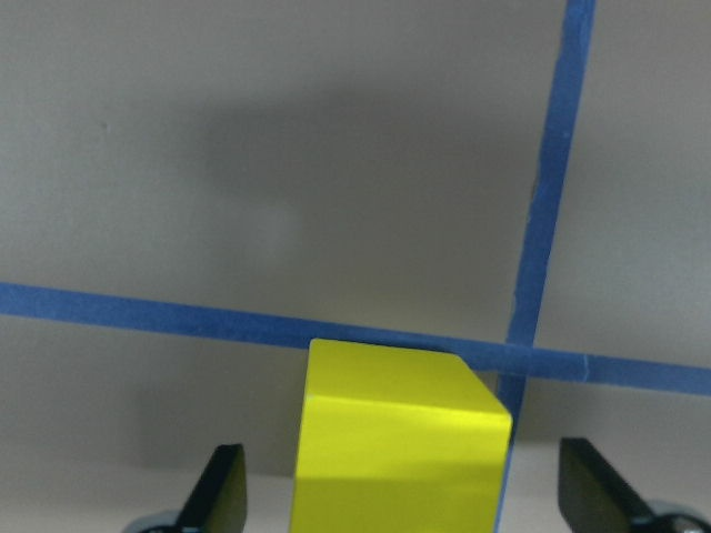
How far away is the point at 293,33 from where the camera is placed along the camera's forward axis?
6.37 inches

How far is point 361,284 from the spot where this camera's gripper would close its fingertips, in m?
0.06

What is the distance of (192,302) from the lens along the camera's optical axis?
0.560 feet

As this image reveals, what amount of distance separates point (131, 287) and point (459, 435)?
0.11 m

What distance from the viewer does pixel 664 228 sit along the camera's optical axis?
180 millimetres

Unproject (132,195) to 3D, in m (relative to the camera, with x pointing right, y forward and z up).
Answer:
(-0.073, 0.165, 0.022)

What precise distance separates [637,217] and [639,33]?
6.1cm

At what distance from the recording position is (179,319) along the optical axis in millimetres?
171

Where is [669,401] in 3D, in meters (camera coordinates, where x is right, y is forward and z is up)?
(0.113, 0.187, -0.050)

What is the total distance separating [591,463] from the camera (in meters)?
0.13

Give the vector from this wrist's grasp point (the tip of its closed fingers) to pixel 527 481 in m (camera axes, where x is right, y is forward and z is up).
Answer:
(0.049, 0.026, -0.020)

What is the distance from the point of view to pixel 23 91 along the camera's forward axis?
6.20 inches

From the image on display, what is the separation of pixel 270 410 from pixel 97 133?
0.11 m

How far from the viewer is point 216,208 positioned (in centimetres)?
16.8

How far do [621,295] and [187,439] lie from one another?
0.16m

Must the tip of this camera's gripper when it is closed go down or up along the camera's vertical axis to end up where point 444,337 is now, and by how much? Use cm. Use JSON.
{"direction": "up", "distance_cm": 3.4}

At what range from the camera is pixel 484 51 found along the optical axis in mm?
167

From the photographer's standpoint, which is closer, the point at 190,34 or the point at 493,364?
the point at 190,34

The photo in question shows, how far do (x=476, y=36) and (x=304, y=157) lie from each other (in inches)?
2.66

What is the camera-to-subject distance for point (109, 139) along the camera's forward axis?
16.2 cm

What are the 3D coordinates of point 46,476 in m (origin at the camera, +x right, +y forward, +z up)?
(-0.106, 0.173, -0.072)

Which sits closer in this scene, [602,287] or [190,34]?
[190,34]

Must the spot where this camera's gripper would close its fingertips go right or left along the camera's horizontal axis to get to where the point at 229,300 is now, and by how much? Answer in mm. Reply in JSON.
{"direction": "left", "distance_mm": 56}

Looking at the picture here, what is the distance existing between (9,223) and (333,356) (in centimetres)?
11.2
